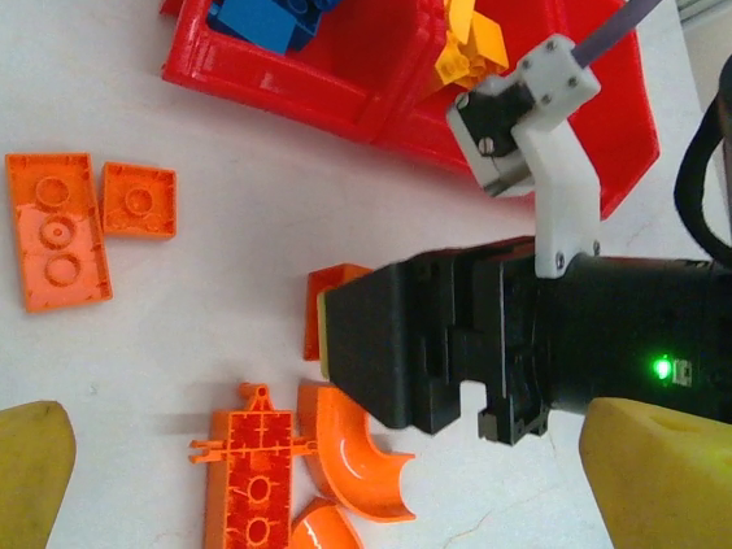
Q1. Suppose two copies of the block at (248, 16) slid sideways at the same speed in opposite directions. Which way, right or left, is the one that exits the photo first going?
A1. Left

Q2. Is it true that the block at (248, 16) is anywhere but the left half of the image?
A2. No

